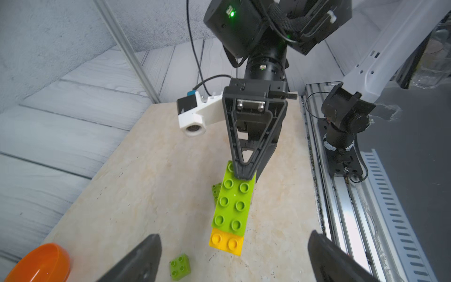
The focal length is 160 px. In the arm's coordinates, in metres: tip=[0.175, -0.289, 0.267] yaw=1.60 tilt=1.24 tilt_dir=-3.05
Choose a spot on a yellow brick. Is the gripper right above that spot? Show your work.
Yellow brick: at (227, 241)
Where the gripper would land: below the image
Error right in the image ~ -0.016 m
Error up in the image ~ 0.014 m
Image right, in the arm's axes = (cos(yaw), sin(yaw)) = (cos(1.60), sin(1.60)) = (-0.029, 1.000)
Image up, in the arm's axes = (-sin(yaw), cos(yaw)) = (-1.000, -0.029)
Move = error right * image right + error up * image up = -0.016 * (-0.029, 1.000) + 0.014 * (-1.000, -0.029) = (-0.014, -0.016) m
Goal = tip + move = (0.175, -0.289) + (-0.014, -0.016) = (0.161, -0.305) m
Length of the move = sqrt((-0.014)**2 + (-0.016)**2) = 0.021 m
Lined up (within 0.02 m)? 0.021 >= 0.02, so no
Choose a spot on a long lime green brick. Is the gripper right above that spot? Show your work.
Long lime green brick: at (232, 208)
Where the gripper would land: below the image
Error right in the image ~ -0.007 m
Error up in the image ~ 0.037 m
Image right, in the arm's axes = (cos(yaw), sin(yaw)) = (cos(1.60), sin(1.60)) = (-0.029, 1.000)
Image up, in the arm's axes = (-sin(yaw), cos(yaw)) = (-1.000, -0.029)
Move = error right * image right + error up * image up = -0.007 * (-0.029, 1.000) + 0.037 * (-1.000, -0.029) = (-0.037, -0.008) m
Goal = tip + move = (0.175, -0.289) + (-0.037, -0.008) = (0.138, -0.297) m
Length of the move = sqrt((-0.037)**2 + (-0.008)**2) = 0.038 m
Lined up (within 0.02 m)? 0.038 >= 0.02, so no
